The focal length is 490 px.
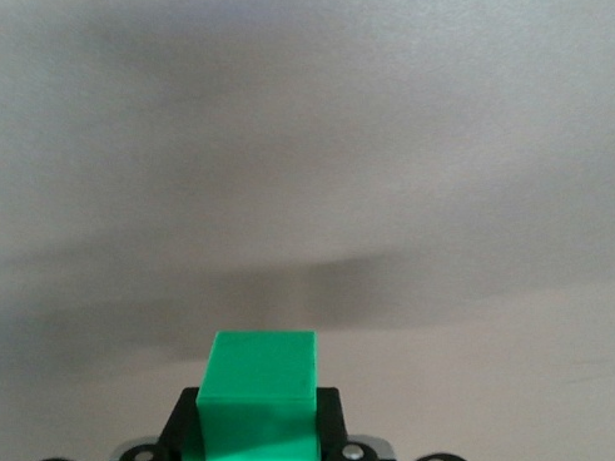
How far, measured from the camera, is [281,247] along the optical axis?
0.207 metres

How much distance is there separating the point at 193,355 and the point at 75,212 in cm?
8.6

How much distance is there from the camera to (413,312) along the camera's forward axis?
222 millimetres

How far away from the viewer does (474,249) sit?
209 mm

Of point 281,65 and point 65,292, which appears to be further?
point 65,292

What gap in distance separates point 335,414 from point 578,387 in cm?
16.5

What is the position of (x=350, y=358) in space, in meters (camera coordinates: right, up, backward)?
(0.020, -0.062, -0.233)

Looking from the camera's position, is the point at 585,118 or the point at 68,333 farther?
the point at 68,333

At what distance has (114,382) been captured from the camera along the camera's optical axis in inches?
9.37

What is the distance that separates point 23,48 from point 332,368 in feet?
0.614

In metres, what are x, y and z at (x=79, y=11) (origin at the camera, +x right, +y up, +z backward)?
(-0.080, 0.077, -0.167)

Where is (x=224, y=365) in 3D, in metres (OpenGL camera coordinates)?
(-0.027, -0.044, -0.155)

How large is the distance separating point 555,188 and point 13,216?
0.224 metres

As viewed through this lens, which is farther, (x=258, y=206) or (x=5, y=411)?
(x=5, y=411)

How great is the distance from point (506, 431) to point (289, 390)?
0.549 ft

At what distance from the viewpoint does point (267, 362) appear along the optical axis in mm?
156

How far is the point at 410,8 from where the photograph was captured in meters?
0.169

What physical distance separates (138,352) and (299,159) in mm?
123

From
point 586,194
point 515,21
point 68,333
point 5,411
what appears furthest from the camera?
point 5,411

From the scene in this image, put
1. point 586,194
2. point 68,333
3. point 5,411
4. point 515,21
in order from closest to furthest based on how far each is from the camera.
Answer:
point 515,21, point 586,194, point 68,333, point 5,411

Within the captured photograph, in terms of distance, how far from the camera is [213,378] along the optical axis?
0.148m

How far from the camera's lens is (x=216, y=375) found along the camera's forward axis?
0.151 meters

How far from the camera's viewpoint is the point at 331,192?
7.76 inches
